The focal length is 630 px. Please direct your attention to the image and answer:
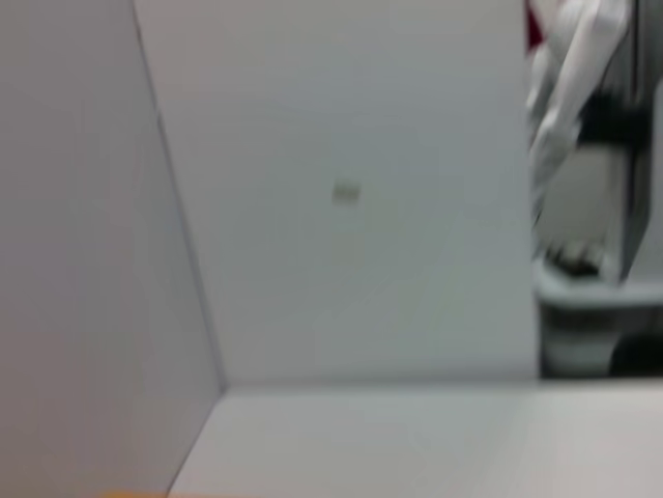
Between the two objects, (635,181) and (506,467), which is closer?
(506,467)

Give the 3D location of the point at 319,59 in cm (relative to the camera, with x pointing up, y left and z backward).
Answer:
(20.1, 0.5, -66.2)

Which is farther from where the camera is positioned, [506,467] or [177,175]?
[177,175]

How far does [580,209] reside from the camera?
2.515 meters

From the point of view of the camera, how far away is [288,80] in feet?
2.210

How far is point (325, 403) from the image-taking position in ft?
2.585

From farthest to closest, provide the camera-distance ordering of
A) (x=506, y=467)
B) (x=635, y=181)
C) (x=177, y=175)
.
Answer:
(x=635, y=181)
(x=177, y=175)
(x=506, y=467)

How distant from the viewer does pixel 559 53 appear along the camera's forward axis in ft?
5.819

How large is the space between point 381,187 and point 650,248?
1514mm

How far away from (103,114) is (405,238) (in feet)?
1.140

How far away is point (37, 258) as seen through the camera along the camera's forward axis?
0.488 meters

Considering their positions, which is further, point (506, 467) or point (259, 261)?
point (259, 261)

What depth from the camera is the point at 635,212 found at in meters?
1.894

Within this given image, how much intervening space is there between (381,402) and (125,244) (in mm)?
360

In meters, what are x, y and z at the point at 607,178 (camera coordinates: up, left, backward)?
(0.232, -0.901, -2.029)

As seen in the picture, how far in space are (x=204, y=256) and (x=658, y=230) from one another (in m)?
1.585

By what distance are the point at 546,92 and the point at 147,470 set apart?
5.569ft

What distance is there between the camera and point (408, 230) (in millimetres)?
724

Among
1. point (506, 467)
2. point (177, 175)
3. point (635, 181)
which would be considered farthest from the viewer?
point (635, 181)

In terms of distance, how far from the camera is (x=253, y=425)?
0.763 m

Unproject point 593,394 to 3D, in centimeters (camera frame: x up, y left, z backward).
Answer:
(-16.4, -30.8, -73.2)

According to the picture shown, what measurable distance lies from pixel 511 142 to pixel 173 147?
37.1 centimetres

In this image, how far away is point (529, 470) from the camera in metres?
0.633
